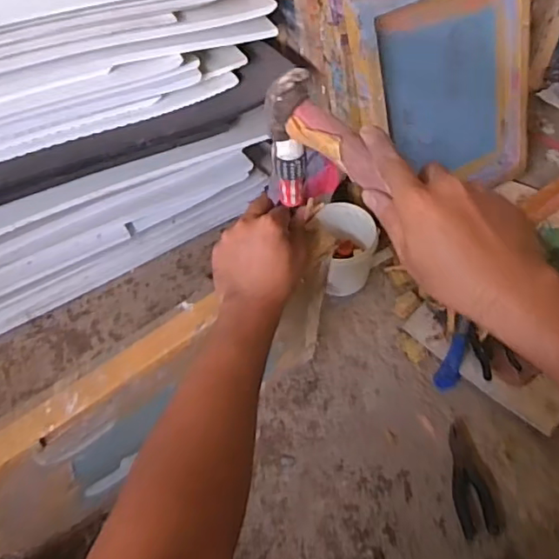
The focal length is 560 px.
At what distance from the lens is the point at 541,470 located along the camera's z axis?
0.811 meters

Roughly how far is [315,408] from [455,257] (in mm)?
571

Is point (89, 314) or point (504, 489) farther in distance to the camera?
point (89, 314)

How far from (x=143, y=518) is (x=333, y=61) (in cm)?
73.0

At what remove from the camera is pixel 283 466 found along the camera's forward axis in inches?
33.27

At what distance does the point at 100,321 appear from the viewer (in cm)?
97.9

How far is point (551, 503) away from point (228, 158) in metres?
0.708

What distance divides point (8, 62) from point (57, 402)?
19.24 inches

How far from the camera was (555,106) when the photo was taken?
120.5 centimetres

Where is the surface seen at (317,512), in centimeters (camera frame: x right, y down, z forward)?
(5.5, 30.4, 80.8)

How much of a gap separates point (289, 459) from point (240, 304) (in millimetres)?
385

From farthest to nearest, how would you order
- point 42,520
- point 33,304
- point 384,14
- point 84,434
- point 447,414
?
point 33,304
point 447,414
point 384,14
point 42,520
point 84,434

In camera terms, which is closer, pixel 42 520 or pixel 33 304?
pixel 42 520

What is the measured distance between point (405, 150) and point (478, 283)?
2.242 feet

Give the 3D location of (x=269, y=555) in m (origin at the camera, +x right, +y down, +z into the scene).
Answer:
(-0.008, 0.343, 0.782)

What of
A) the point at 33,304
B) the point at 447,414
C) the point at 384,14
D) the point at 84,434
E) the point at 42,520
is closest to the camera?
the point at 84,434

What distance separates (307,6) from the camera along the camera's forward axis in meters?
0.891

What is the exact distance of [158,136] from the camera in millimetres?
880

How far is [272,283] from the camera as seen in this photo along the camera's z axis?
55.2cm

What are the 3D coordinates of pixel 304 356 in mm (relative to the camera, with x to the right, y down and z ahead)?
(41, 111, 872)

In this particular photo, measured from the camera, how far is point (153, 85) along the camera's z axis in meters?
0.838

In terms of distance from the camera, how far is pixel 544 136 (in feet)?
3.862

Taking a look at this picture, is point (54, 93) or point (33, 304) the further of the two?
point (33, 304)
